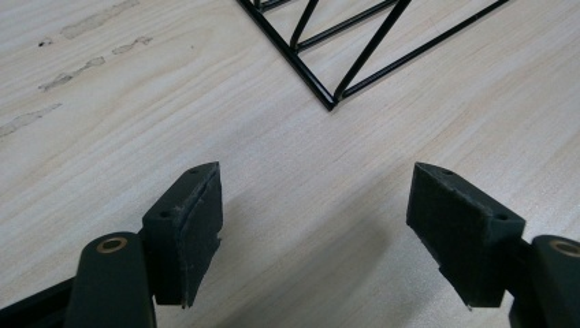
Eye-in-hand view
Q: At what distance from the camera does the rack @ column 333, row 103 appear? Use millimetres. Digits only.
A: 132
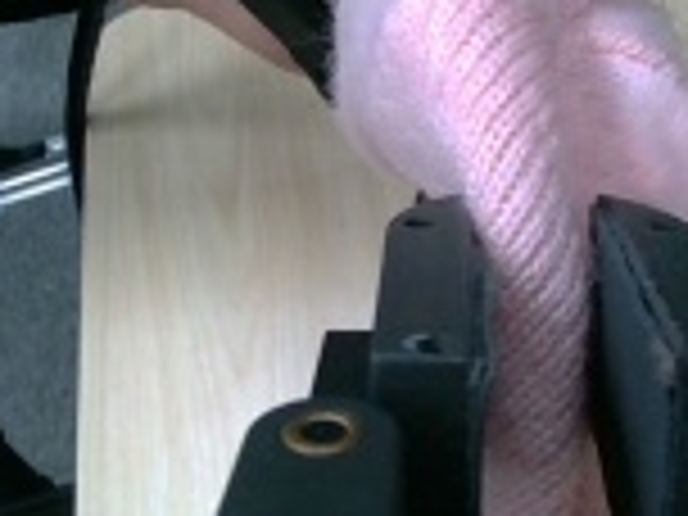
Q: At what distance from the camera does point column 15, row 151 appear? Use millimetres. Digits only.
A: 1424
